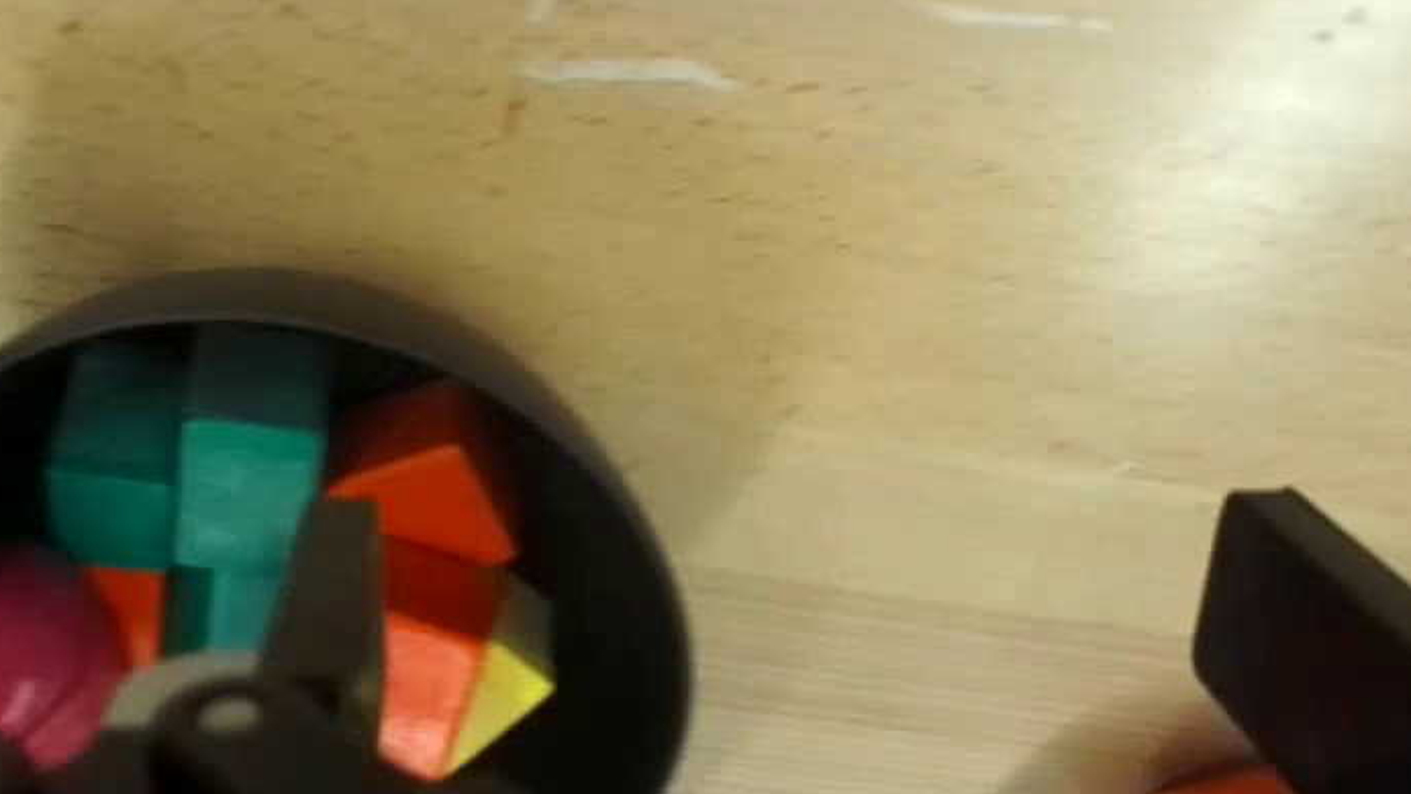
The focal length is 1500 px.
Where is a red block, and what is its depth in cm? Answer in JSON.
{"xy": [417, 458], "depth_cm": 30.3}
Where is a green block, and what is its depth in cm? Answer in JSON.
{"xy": [254, 431], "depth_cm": 29.1}
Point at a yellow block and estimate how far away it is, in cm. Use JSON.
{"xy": [517, 676], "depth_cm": 31.7}
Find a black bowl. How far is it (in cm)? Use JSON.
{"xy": [589, 754], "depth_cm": 31.9}
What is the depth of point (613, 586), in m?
0.314
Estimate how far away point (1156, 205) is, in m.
0.315
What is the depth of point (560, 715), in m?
0.327
